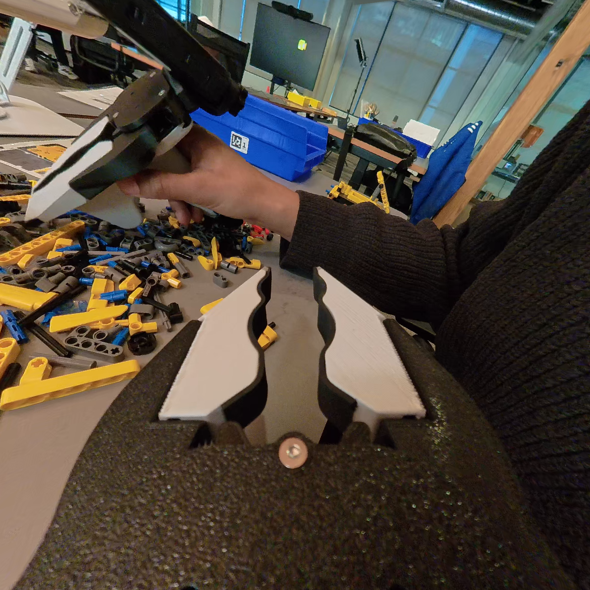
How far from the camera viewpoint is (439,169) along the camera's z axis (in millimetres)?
1680

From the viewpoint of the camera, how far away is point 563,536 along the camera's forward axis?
0.113 meters

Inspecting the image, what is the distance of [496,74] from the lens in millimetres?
4769

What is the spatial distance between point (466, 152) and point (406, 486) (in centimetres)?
209.4

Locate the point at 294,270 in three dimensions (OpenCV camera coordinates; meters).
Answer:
(-0.001, -0.028, 0.283)

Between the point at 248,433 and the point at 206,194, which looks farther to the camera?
the point at 206,194

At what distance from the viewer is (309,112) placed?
140.82 inches

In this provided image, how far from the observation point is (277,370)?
0.180 m

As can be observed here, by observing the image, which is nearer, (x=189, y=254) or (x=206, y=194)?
(x=206, y=194)

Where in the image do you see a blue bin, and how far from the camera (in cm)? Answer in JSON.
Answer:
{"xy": [271, 137], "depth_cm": 49.2}

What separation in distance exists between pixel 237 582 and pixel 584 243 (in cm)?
21.1

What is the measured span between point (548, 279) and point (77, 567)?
0.222 m

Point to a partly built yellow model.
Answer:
[358,198]

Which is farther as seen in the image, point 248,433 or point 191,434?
point 248,433

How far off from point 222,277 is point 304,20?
6.758 metres

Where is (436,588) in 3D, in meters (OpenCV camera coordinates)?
(0.021, 0.043, 0.037)

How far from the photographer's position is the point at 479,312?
189 mm

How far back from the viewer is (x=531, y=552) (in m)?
0.043

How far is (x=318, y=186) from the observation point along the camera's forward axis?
0.575m
